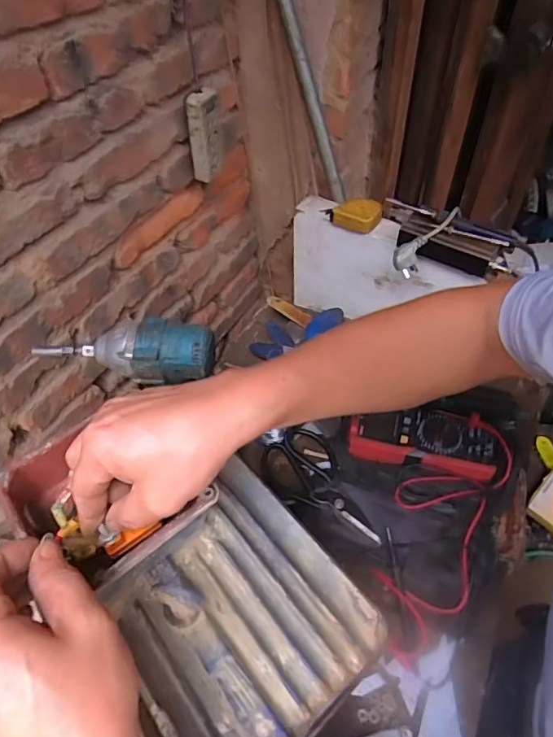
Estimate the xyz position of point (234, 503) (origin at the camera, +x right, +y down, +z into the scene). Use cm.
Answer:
(-3.5, 11.5, 42.4)

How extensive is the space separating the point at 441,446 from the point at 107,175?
0.580 m

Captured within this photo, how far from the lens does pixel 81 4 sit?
551mm

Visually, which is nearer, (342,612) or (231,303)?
(342,612)

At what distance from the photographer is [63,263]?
664mm

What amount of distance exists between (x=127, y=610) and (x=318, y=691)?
0.466 feet

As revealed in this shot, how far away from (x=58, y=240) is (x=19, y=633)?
0.540m

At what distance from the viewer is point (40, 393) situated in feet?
2.402

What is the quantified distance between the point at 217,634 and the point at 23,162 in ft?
1.757

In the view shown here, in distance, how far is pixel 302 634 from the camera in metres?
0.354

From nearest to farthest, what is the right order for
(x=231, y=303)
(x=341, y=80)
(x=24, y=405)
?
(x=24, y=405), (x=341, y=80), (x=231, y=303)

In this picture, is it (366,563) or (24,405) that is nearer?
(366,563)

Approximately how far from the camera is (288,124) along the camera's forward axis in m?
0.895

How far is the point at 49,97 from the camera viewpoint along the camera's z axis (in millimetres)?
564

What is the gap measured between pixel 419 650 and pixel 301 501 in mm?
206

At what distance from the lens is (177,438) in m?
0.297

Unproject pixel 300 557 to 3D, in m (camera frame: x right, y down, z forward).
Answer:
(0.021, 0.156, 0.414)

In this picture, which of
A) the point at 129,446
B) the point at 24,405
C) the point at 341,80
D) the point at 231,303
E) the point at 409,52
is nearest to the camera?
the point at 129,446

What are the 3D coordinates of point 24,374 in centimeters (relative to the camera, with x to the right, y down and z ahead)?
(-34.7, 0.8, 68.9)

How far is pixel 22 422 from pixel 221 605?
49.9 cm

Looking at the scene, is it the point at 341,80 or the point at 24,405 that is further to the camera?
the point at 341,80

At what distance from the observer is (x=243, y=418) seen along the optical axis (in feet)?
1.007

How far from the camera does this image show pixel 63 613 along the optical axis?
0.783 ft
